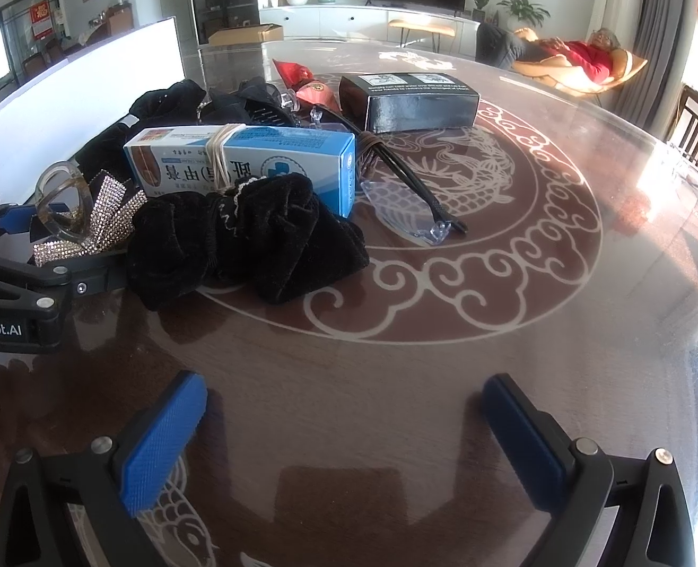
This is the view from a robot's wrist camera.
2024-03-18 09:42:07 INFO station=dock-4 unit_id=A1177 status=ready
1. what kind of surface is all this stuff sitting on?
a shiny brown table with a decorative pattern
2. How far away does the black box at (409, 103) sit from the point where this was shot? Report lengths in centimetres. Round it.
21 centimeters or so.
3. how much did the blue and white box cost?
i can't tell what it cost from a photo.
4. If I'm looking through this camera, how far away is the spot at pixel (330, 284)? Report lengths in centimetres. Round it.
Close to 14 centimeters.
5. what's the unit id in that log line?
A1177
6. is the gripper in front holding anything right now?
no, its blue-padded jaws are open with nothing between them.
